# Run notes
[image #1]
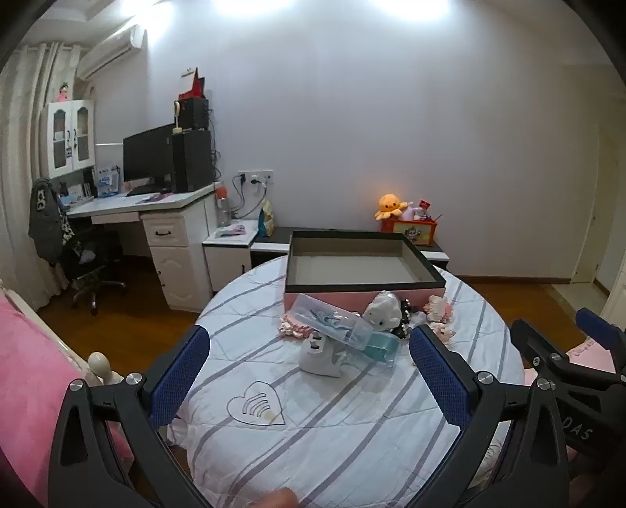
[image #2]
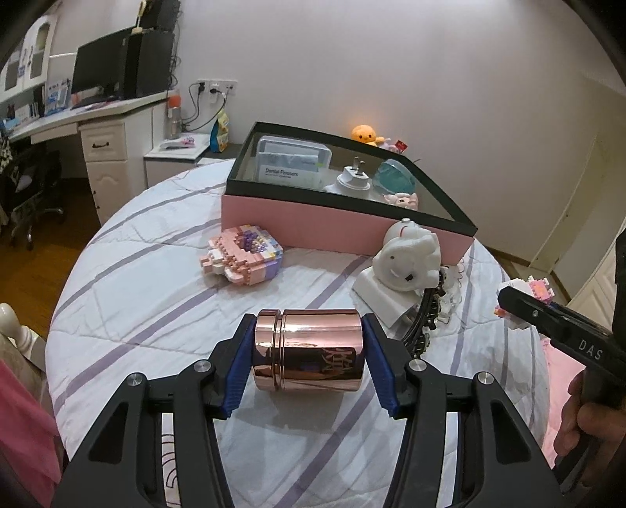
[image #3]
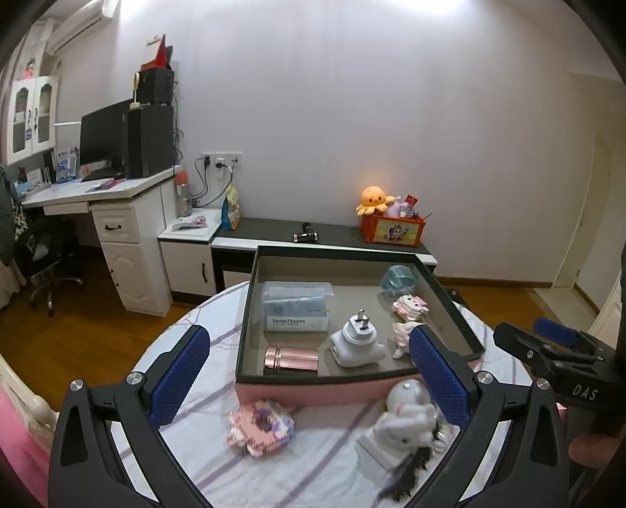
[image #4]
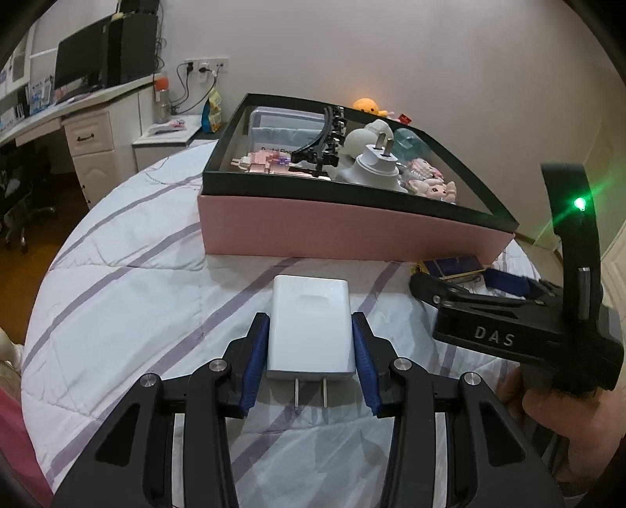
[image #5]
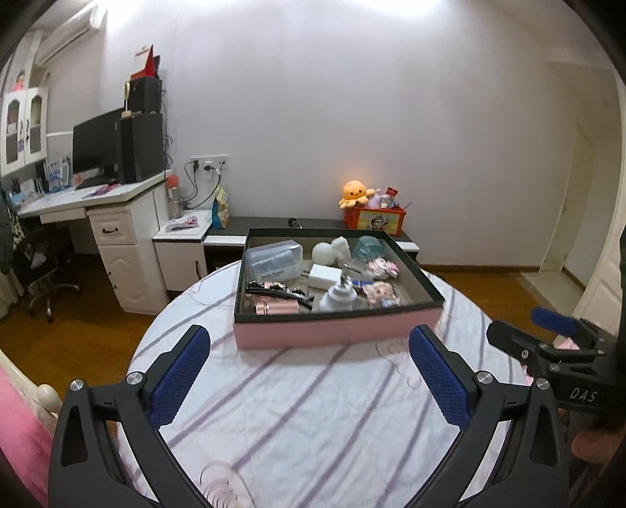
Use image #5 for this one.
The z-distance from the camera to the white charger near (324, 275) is 38.2 centimeters.
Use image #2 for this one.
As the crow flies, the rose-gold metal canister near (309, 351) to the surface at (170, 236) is 16.5 centimeters.
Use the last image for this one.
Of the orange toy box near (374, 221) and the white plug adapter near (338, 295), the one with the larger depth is the orange toy box.
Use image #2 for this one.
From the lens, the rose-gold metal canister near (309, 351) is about 10.1 centimeters away.
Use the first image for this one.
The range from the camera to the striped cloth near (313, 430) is 20.8 centimeters.
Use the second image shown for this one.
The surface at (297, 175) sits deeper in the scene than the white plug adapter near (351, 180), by 4.1 centimeters.
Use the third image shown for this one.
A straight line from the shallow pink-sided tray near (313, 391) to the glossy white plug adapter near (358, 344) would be 7.2 centimeters long.
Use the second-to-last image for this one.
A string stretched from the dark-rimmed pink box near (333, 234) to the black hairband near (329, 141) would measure 6.6 centimeters.
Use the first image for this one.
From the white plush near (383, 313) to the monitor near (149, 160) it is 177.8 centimeters.
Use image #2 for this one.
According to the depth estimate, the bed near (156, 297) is 14.5 centimeters from the camera.
